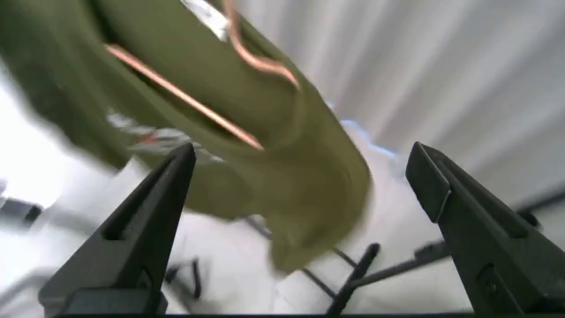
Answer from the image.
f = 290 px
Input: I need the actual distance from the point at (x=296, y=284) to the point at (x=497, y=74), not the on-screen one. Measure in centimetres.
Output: 95.3 cm
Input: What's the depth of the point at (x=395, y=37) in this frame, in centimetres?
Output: 105.9 cm
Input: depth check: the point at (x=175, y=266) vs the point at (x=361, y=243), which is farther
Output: the point at (x=361, y=243)
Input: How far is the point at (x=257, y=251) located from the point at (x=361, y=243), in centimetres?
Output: 41.9 cm
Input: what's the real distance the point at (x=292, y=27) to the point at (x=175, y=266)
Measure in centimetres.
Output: 114.1 cm
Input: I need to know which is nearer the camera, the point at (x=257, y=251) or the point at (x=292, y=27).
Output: the point at (x=257, y=251)
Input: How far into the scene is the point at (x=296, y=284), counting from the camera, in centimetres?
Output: 102.4 cm
